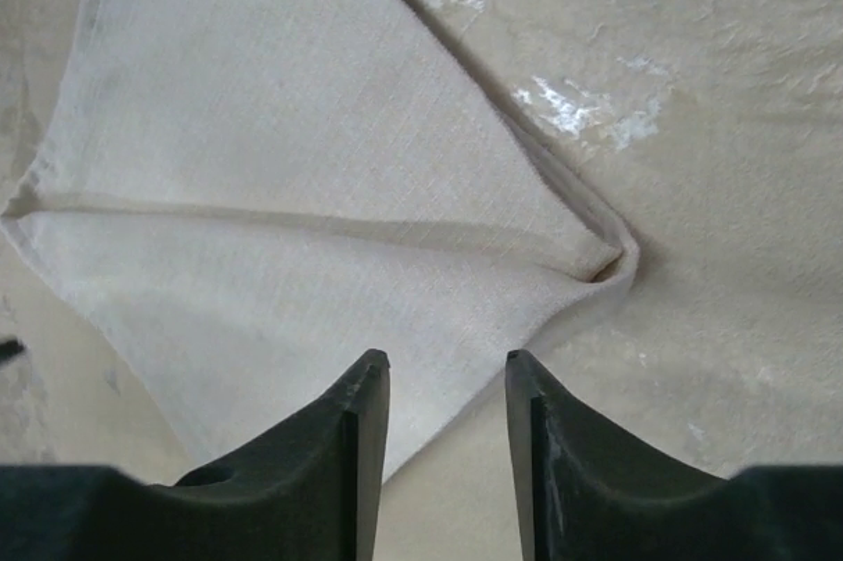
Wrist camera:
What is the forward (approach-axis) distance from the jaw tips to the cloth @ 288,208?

Only counting the approach direction, the cloth @ 288,208 is forward of the fingertip plane by 10.3 cm.

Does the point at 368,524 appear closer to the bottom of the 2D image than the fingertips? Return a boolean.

True.

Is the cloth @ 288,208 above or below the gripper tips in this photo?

In the photo, the cloth @ 288,208 is above the gripper tips.

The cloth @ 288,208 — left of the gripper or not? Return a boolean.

true

